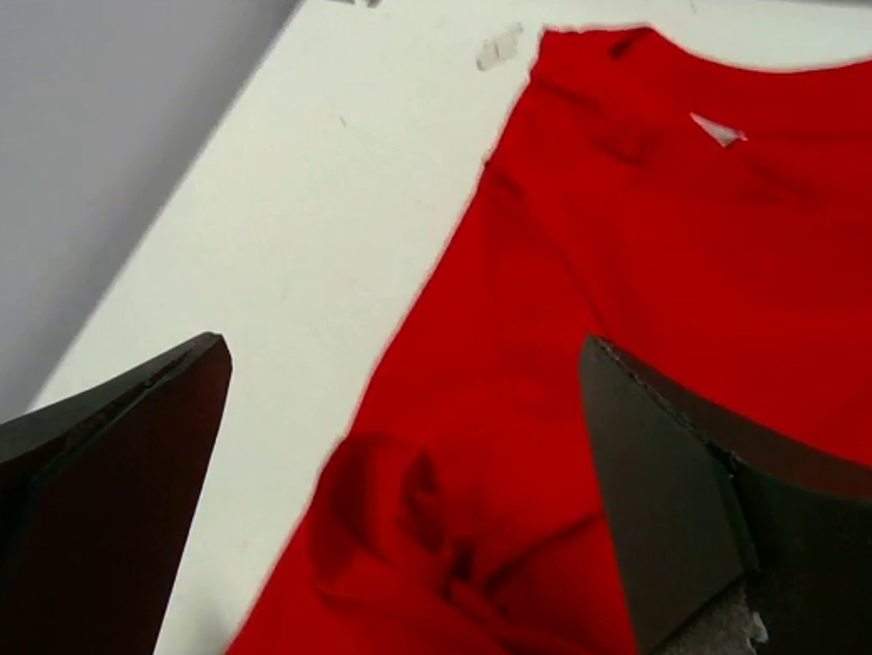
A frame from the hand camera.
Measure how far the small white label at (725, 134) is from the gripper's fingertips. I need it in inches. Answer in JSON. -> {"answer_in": 7}
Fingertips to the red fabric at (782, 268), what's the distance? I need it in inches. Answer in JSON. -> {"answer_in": 6}
